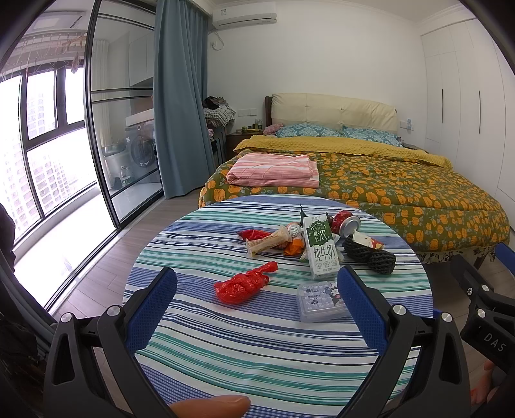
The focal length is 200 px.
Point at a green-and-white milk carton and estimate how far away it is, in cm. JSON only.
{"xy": [320, 246], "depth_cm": 34.2}
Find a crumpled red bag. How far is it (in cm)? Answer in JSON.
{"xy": [242, 285], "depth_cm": 30.7}
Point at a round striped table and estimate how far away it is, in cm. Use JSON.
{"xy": [264, 347], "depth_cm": 23.4}
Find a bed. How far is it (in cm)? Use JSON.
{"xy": [370, 180], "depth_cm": 75.6}
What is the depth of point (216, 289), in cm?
30.0
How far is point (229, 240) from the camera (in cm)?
46.7
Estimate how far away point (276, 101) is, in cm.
215.3
